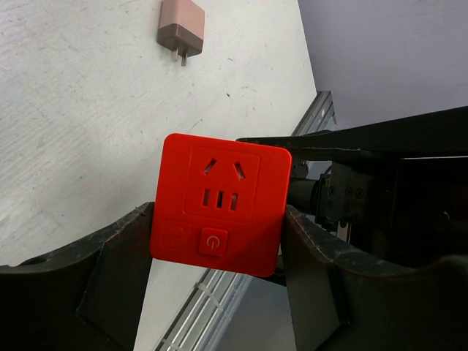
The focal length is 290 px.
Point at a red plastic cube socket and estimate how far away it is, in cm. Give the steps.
Location: (220, 206)
Edges: (157, 195), (283, 213)
Apparent span = sqrt((283 - 157)^2 + (213 - 195)^2) = 127 px
Actual span ≈ 5.7 cm
Distance = focal length * actual span / apparent span = 290 * 5.7 / 127 = 13.0 cm
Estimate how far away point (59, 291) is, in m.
0.064
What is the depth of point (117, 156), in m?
0.259
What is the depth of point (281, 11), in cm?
46.6
